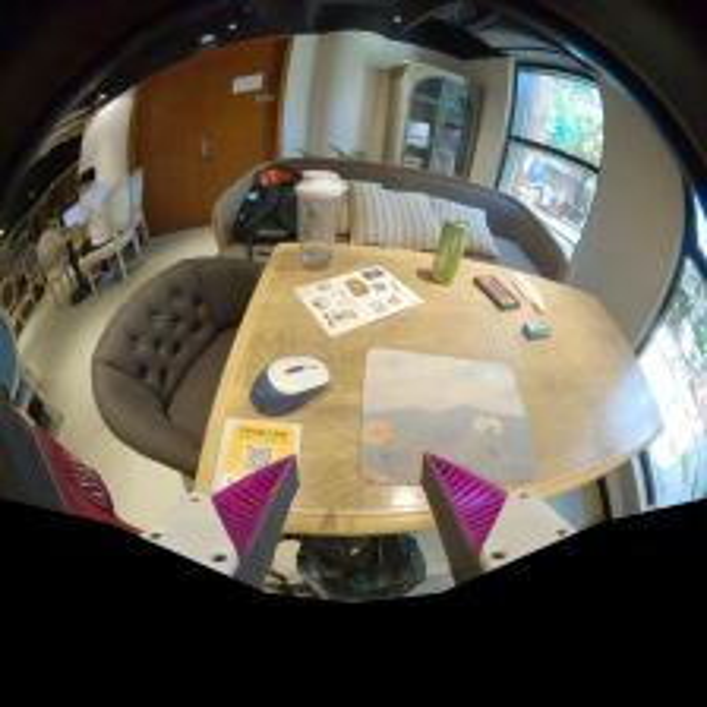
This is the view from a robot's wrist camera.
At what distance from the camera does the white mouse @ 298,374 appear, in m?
It's about 0.355 m away.
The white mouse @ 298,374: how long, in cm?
Roughly 10.6 cm.
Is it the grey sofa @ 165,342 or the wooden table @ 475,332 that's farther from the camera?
The grey sofa lies farther out.
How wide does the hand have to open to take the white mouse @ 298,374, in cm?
Somewhere near 6.2 cm.
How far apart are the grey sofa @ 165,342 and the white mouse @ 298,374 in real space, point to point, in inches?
My estimate is 20.6 in.
